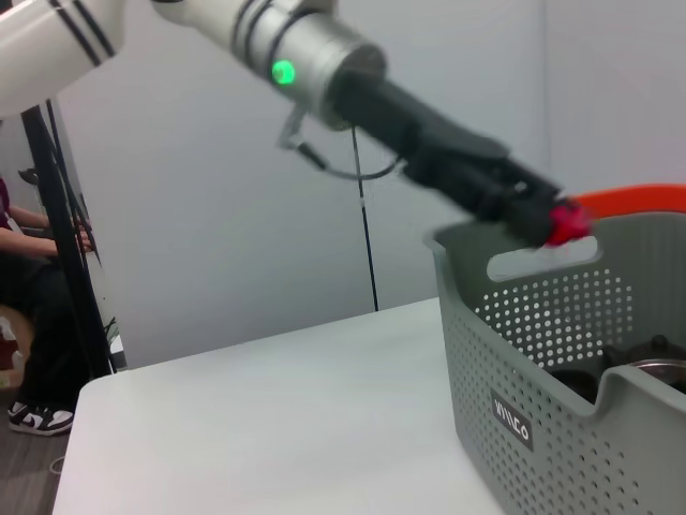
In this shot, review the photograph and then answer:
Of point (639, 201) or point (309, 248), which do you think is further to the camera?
point (309, 248)

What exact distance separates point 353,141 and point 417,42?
161 millimetres

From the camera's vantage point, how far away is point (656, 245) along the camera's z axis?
604 millimetres

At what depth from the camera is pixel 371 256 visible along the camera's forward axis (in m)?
0.998

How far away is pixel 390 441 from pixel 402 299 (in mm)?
436

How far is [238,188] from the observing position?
3.029 feet

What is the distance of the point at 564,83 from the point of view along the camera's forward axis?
0.848 metres

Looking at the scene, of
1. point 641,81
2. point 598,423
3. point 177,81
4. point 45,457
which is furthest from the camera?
point 45,457

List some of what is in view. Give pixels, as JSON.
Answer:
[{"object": "red block", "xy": [570, 222]}]

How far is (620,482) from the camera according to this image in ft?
1.084

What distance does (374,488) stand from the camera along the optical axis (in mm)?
547

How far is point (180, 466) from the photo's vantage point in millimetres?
624

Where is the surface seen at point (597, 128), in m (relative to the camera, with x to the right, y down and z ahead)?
(0.301, -0.162, 0.794)

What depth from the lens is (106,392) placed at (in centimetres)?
79.2

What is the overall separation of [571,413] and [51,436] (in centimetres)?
226.8

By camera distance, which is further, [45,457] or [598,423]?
[45,457]

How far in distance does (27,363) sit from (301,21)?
224.0 cm

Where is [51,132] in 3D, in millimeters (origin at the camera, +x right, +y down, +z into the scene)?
(-542, -237, 1197)
